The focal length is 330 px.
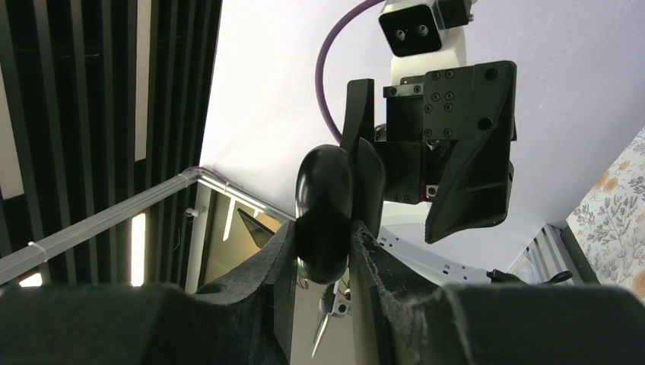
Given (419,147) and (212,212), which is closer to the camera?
(419,147)

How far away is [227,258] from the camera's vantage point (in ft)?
11.90

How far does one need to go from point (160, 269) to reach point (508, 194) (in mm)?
3403

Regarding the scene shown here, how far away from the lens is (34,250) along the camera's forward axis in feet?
2.02

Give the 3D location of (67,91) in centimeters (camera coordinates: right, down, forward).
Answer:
(-132.3, -48.5, 166.5)

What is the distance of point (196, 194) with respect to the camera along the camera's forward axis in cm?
314.4

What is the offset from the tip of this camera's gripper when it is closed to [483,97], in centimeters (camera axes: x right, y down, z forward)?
(9.7, -7.2, 5.1)

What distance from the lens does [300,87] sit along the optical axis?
81.4cm

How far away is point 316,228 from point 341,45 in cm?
68.5

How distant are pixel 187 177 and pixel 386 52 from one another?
0.66m

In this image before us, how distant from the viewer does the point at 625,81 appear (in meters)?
0.58

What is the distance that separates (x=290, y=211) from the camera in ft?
3.26

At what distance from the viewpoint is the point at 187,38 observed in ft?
7.12

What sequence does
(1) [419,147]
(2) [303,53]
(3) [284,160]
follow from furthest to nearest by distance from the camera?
1. (3) [284,160]
2. (2) [303,53]
3. (1) [419,147]

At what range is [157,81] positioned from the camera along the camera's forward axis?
2.15 metres

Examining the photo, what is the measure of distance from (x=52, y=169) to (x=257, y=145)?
58.61 inches

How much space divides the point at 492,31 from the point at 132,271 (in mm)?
2911

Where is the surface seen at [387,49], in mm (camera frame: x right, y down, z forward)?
(132, -293, 701)

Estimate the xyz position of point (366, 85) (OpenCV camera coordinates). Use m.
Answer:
(0.033, -0.080, 0.261)

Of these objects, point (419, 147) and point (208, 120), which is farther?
point (208, 120)

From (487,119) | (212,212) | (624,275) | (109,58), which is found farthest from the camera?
(212,212)

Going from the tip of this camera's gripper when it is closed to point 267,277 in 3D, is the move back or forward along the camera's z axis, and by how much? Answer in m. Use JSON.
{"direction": "back", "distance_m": 0.067}

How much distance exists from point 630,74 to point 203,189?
3.09 meters

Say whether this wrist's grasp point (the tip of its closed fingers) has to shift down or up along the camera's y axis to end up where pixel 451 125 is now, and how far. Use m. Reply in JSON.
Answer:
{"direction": "up", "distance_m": 0.061}

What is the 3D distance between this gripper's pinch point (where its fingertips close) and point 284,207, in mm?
857

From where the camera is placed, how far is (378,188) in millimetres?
156

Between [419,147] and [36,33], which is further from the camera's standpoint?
[36,33]
